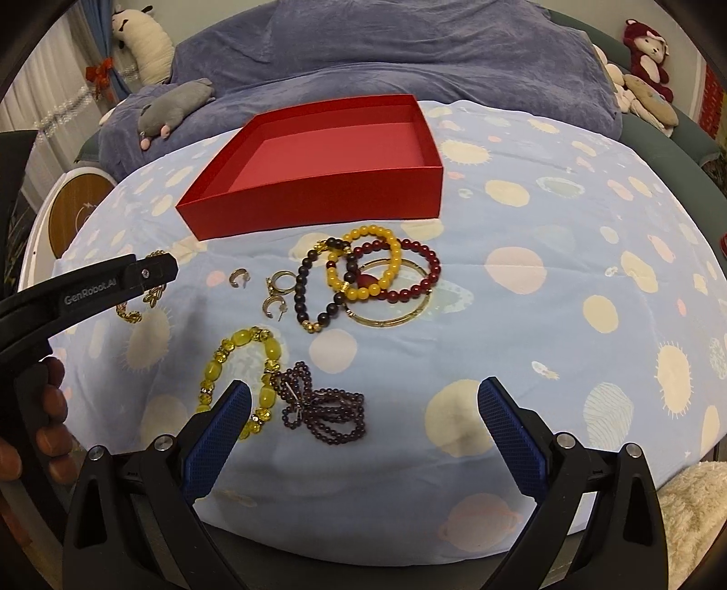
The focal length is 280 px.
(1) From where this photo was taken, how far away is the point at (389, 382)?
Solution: 15.6 centimeters.
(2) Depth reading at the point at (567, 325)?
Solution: 15.8 centimeters.
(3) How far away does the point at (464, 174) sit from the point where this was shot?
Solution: 26.0 centimeters.
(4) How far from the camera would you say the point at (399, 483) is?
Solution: 12.4 centimeters.
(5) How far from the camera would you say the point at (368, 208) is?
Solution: 21.9 centimeters.
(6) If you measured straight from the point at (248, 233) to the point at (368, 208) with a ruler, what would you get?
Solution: 11.6 centimeters.
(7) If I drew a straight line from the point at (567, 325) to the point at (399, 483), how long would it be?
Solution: 14.9 centimeters.
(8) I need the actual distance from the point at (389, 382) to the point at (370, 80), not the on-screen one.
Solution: 96.5 centimeters.
